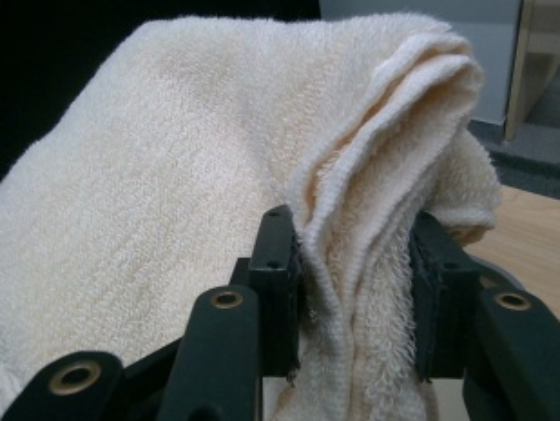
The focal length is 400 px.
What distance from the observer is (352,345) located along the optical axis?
0.076 meters

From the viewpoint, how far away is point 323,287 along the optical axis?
0.253 feet

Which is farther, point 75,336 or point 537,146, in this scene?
point 537,146

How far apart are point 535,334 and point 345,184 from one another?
41 mm

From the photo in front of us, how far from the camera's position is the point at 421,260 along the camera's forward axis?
0.076 metres

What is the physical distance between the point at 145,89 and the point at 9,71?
3.295 feet

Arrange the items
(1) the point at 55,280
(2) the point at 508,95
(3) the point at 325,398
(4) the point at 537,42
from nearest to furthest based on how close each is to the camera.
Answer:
1. (3) the point at 325,398
2. (1) the point at 55,280
3. (4) the point at 537,42
4. (2) the point at 508,95

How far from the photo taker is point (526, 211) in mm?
366

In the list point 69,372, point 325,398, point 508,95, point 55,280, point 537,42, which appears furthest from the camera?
point 508,95

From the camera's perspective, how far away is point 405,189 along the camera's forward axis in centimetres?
7.6

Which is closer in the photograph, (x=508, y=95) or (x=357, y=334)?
(x=357, y=334)

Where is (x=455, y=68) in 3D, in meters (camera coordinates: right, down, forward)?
(0.033, -0.027, 0.071)

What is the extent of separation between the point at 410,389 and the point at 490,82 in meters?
1.402

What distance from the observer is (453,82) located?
7.4cm

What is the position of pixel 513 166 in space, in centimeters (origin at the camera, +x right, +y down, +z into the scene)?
(77.3, -14.7, 124.0)

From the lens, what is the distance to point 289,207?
86mm

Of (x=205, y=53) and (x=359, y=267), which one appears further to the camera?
(x=205, y=53)

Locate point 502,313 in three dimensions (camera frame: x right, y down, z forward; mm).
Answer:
(37, 17, 63)

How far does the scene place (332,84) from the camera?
0.271 ft

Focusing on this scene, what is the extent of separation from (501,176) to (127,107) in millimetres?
1358

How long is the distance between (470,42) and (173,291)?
137.2cm

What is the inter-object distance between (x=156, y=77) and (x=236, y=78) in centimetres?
2.6

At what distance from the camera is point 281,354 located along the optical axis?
0.247 feet
